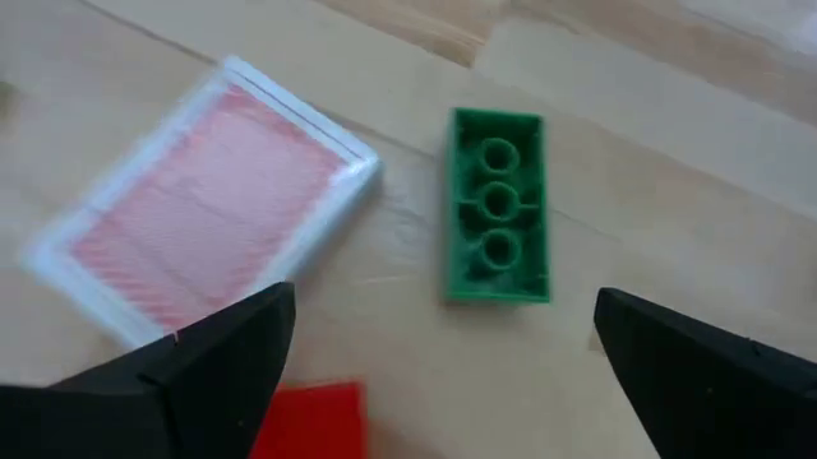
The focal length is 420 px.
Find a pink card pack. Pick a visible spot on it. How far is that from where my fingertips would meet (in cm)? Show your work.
Where the fingertips would meet: pixel (449, 301), depth ≈ 10.9 cm
Pink card pack: pixel (203, 236), depth ≈ 12.6 cm
Forward = object depth - fingertip depth = 12.6 - 10.9 = 1.7 cm
Right of the fingertips ≈ -7.3 cm
Down from the fingertips ≈ -1.7 cm
Total distance = sqrt(forward^2 + right^2 + down^2) = sqrt(1.7^2 + (-7.3)^2 + (-1.7)^2) = 7.7 cm
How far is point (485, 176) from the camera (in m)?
0.142
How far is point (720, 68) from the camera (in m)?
0.185
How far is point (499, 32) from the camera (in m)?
0.179
